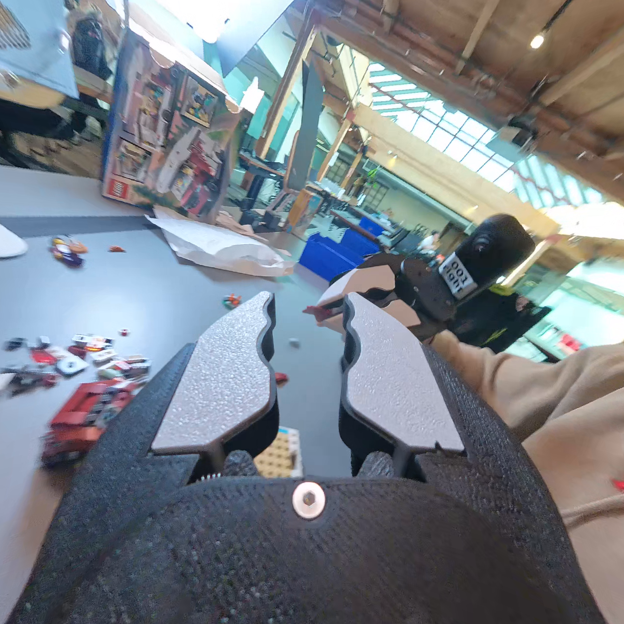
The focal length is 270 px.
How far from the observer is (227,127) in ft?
1.814

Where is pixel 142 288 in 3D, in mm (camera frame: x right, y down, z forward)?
(-222, -30, 357)

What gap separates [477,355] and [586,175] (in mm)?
5868

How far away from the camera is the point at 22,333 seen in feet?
0.750

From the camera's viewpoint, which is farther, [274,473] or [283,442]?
[283,442]

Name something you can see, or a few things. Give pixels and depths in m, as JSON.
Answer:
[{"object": "crumpled white bag", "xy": [224, 247], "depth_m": 0.476}, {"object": "grey table", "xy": [137, 299], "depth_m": 0.333}]

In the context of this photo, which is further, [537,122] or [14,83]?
[537,122]

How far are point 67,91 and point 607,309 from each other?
6961 mm

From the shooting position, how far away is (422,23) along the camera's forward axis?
3.948 metres

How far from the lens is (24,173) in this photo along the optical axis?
43.7 centimetres

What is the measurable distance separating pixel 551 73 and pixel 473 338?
4.387 meters

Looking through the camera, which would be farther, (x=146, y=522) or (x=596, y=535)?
(x=596, y=535)

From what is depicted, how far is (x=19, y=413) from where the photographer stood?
7.28 inches

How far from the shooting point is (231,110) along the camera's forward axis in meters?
0.538

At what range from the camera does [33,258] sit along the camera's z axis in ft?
0.994

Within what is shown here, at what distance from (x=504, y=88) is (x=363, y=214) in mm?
2777

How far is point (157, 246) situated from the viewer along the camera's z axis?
18.31 inches

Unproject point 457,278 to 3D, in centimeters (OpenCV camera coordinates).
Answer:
(14.1, -3.2, 26.5)
